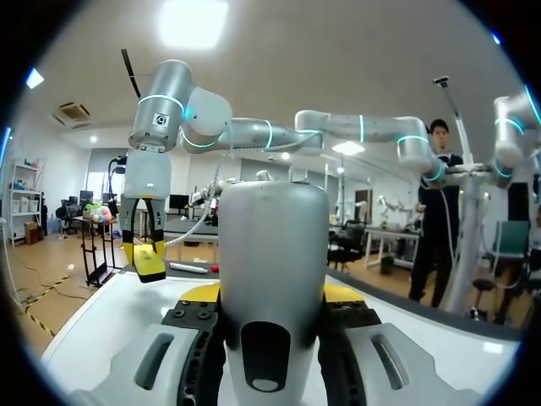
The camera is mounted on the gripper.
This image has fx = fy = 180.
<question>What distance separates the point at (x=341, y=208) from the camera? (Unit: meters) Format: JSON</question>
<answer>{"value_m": 4.98}</answer>
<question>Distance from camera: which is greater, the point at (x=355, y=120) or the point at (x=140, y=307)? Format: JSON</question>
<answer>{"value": "point at (x=355, y=120)"}</answer>
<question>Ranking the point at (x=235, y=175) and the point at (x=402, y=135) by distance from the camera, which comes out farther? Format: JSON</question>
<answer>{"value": "point at (x=235, y=175)"}</answer>
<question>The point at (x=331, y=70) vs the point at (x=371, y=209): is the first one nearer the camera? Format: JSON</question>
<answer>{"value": true}</answer>
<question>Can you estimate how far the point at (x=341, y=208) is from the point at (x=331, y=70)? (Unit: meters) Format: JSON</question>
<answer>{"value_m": 3.97}</answer>
